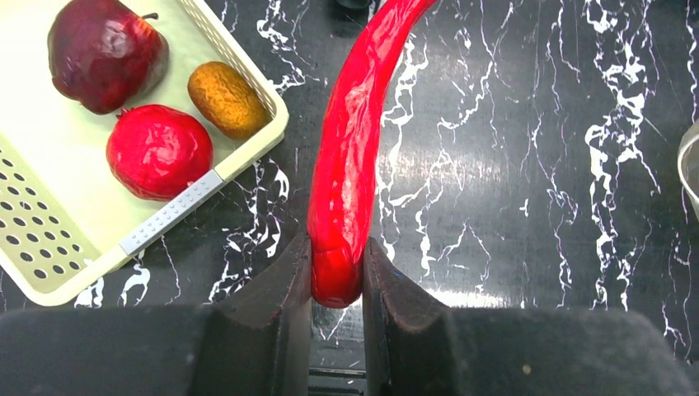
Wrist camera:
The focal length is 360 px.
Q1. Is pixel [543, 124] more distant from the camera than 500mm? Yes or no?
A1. No

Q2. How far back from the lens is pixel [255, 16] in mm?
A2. 326mm

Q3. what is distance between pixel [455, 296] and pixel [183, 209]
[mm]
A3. 241mm

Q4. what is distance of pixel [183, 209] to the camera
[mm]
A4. 235mm

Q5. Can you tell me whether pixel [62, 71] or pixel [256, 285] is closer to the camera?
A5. Pixel [256, 285]

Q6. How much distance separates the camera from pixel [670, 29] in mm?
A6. 346mm

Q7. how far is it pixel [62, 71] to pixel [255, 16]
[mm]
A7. 161mm

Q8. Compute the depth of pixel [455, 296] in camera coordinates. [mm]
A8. 324mm

